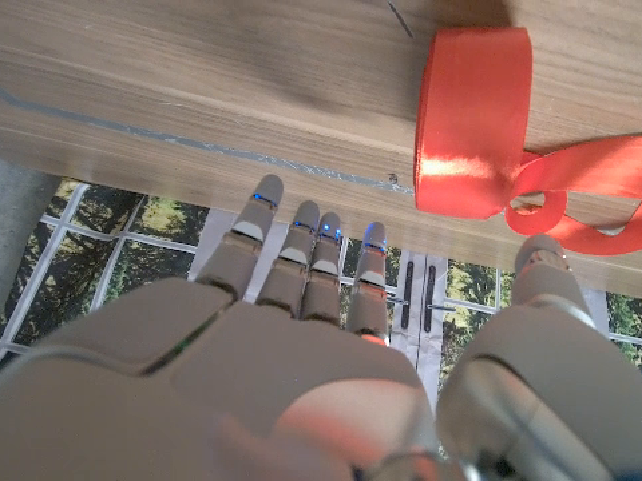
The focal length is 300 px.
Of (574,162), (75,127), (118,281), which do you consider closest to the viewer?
(574,162)

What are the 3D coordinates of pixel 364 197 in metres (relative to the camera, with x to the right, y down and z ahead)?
(0.060, -0.053, 0.390)

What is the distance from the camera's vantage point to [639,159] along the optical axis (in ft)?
0.577

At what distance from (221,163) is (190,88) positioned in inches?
5.33

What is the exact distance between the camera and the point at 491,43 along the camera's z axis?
0.393 feet

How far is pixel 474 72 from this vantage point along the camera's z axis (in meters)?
0.120

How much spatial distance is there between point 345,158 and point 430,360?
40.8 cm

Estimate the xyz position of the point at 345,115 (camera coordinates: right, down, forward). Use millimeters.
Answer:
(23, -95, 247)

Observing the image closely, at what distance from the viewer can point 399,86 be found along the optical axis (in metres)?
0.201

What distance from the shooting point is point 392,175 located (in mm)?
317

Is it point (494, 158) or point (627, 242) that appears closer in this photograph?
point (494, 158)

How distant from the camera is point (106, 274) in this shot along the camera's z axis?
0.587m

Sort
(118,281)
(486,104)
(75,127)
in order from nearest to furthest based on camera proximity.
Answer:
(486,104) < (75,127) < (118,281)

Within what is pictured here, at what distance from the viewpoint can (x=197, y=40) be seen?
218 mm

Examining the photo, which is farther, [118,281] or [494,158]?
[118,281]

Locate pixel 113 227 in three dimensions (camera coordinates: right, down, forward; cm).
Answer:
(-38.7, -2.1, 64.1)

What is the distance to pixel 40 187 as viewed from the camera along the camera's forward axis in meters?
0.651

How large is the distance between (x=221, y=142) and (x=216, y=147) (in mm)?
19

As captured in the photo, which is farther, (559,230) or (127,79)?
(559,230)

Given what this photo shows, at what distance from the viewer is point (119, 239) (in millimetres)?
604

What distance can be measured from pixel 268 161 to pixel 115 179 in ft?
1.172

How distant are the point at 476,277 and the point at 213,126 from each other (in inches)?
20.98

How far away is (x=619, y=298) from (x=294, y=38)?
0.822 metres
